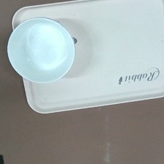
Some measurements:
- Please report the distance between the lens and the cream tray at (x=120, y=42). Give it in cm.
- 57.3 cm.
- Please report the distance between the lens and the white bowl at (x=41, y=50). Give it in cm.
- 54.9 cm.
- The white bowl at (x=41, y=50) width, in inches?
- 4.7 in.
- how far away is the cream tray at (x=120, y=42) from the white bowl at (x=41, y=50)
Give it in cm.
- 15.6 cm.
